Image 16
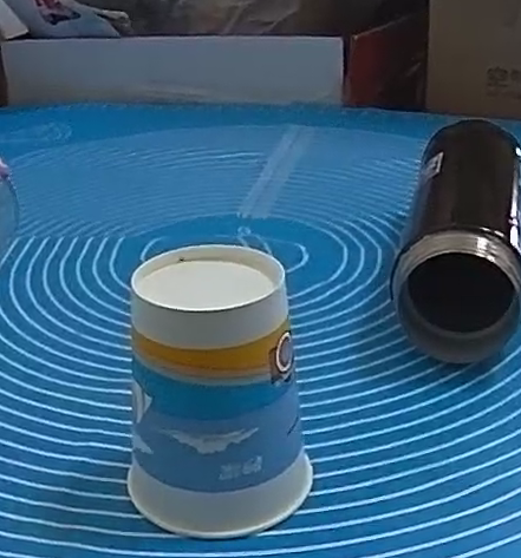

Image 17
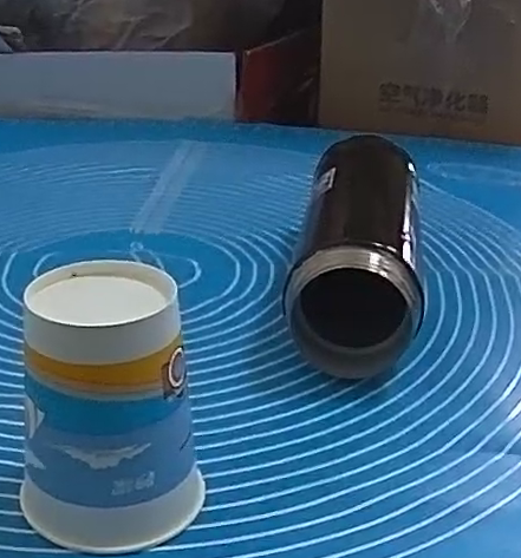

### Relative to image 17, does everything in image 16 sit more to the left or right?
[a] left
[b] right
b

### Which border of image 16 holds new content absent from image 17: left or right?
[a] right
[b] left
b

